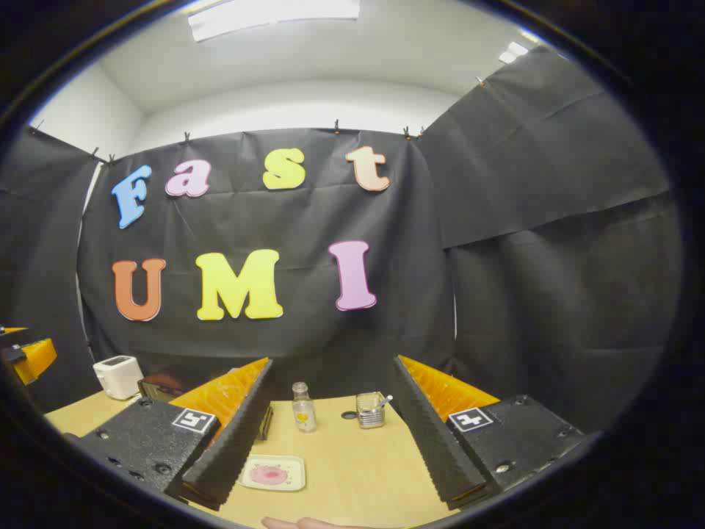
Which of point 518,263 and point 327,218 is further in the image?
point 327,218

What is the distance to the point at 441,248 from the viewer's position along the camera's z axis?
1.07m

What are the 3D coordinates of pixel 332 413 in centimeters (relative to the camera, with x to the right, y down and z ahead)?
(-5.3, 55.3, 63.2)

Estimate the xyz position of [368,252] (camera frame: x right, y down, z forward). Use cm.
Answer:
(6.7, -5.8, 99.5)

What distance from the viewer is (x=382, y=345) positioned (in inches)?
36.62

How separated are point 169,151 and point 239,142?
15.59 inches

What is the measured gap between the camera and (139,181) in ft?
2.37

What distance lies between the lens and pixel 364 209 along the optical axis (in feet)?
3.44

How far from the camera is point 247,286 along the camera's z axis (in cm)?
86.9

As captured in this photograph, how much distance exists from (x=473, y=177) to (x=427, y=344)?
85.0 centimetres

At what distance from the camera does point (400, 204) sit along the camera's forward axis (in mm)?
1075

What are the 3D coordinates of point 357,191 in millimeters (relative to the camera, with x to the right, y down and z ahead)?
(27, -383, 1048)

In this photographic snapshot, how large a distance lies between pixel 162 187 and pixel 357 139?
3.443 feet

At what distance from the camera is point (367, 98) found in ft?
4.73

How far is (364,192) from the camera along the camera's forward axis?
1060 millimetres

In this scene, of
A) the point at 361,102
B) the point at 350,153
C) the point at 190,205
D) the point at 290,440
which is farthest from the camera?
the point at 361,102

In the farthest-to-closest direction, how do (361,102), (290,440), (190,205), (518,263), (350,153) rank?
(361,102) → (350,153) → (190,205) → (518,263) → (290,440)

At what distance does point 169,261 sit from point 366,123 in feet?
4.61

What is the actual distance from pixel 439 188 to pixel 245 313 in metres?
1.11

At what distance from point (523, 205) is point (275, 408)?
119.0 centimetres

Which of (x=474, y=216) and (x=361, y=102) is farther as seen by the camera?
(x=361, y=102)

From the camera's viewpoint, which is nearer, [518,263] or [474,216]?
[518,263]

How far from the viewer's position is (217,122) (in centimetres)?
100.0
